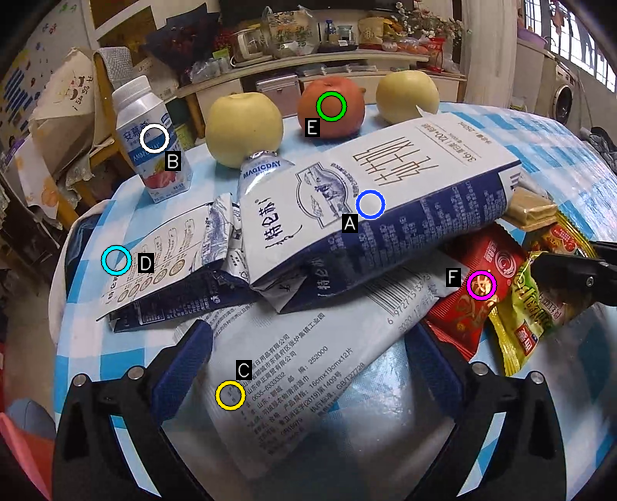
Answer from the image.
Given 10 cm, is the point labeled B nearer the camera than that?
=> nope
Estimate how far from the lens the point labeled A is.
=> I'd estimate 8.1 cm.
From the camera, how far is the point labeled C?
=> About 9.0 cm from the camera.
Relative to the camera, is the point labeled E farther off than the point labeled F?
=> yep
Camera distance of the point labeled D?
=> Depth: 17.2 cm.
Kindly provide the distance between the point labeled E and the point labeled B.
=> The distance is about 17.3 cm.
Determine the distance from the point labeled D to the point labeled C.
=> Just about 18.1 cm.
